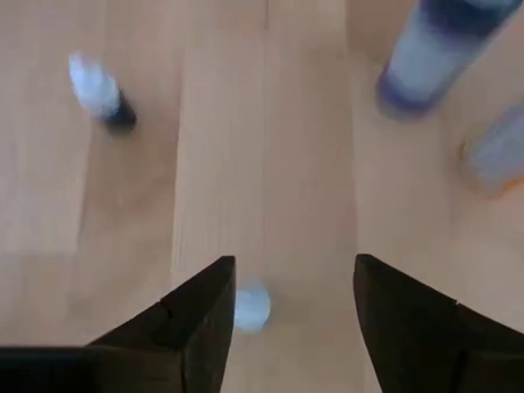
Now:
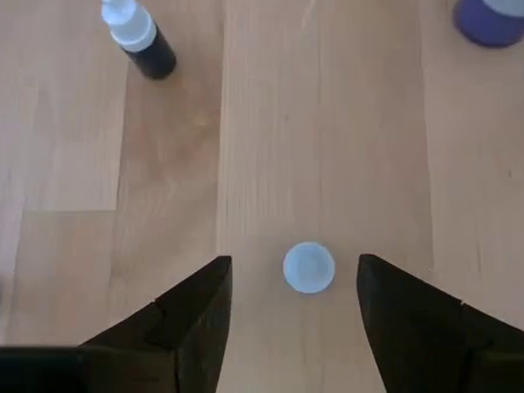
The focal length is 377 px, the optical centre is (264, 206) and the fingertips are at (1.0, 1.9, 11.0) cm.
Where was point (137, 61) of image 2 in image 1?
[102, 120]
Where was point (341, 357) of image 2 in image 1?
[282, 392]
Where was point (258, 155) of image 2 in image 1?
[210, 203]
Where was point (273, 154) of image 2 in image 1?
[223, 202]
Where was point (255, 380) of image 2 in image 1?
out of view
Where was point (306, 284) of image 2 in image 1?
[246, 320]
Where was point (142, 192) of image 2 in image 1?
[101, 236]
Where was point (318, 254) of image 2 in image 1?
[258, 293]
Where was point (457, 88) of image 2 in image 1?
[380, 151]
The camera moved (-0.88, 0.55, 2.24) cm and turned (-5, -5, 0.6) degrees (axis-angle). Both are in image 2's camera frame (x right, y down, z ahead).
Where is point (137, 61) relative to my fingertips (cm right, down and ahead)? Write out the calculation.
Match in image 1: (102, 120)
Lens distortion: small
Without the rotation = (102, 120) rotated by (5, 5, -0.6) degrees = (135, 90)
Parallax in y = 90 − 61 = 29 px
Pixels from centre = 90 − 206 = -116 px
Depth = (focal length × move down − pixels from centre × move ahead) ÷ parallax = (377 × 0.55 − (-116) × 2.24) ÷ 29 = (207.35 − (-259.84)) ÷ 29 = 467.19 ÷ 29 = 16.1 cm
Right of the camera = (x − centre x) × depth ÷ focal length = (137 − 264) × 16.1 ÷ 377 = -5.4 cm
Down from the camera = (y − centre y) × depth ÷ focal length = (61 − 206) × 16.1 ÷ 377 = -6.2 cm
From the fingertips = (right, down, depth) − fingertips = (-5.4, -6.2, 16.1) − (1.0, 1.9, 11.0) = (-6.4, -8.1, 5.1) cm
If I closed now, would that point be between the fingertips? no
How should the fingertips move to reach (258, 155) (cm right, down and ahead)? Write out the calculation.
Match in image 1: (210, 203)
Lens distortion: small
Without the rotation = (210, 203) rotated by (5, 5, -0.6) degrees = (243, 171)
Parallax in y = 171 − 155 = 16 px
Pixels from centre = 171 − 206 = -35 px
Depth = (focal length × move down − pixels from centre × move ahead) ÷ parallax = (377 × 0.55 − (-35) × 2.24) ÷ 16 = (207.35 − (-78.4)) ÷ 16 = 285.75 ÷ 16 = 17.9 cm
Right of the camera = (x − centre x) × depth ÷ focal length = (258 − 264) × 17.9 ÷ 377 = -0.3 cm
Down from the camera = (y − centre y) × depth ÷ focal length = (155 − 206) × 17.9 ÷ 377 = -2.4 cm
From the fingertips = (right, down, depth) − fingertips = (-0.3, -2.4, 17.9) − (1.0, 1.9, 11.0) = (-1.3, -4.3, 6.9) cm
If I closed now, would that point be between the fingertips? no
